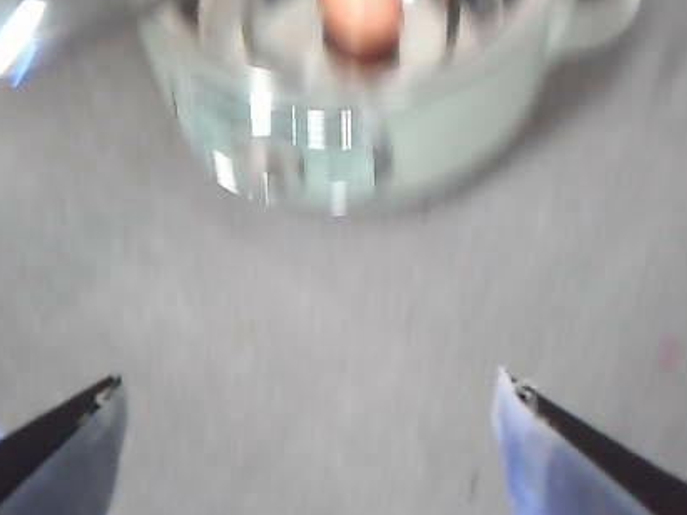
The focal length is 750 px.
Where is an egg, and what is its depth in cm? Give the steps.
Pixel: (360, 10)
Opposite edges: (320, 10), (402, 10)
Apparent size = 402 - 320 = 82 px
Physical size: about 5.2 cm
Depth = focal length * physical size / apparent size = 750 * 5.2 / 82 = 47.6 cm
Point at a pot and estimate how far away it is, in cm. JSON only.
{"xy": [445, 102], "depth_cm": 35.6}
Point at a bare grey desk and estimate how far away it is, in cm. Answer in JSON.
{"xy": [328, 336], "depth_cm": 43.7}
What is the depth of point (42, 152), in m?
0.496
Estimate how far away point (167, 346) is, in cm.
44.1
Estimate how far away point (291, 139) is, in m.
0.368
